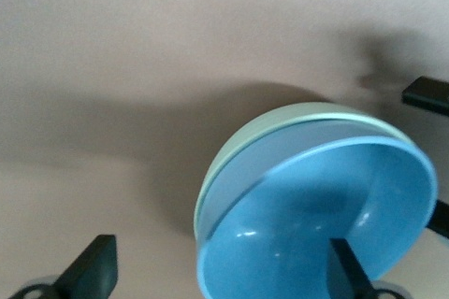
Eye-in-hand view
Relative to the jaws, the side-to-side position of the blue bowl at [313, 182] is fifty-five millimetres right.
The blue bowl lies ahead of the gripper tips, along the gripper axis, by seventy-two millimetres.
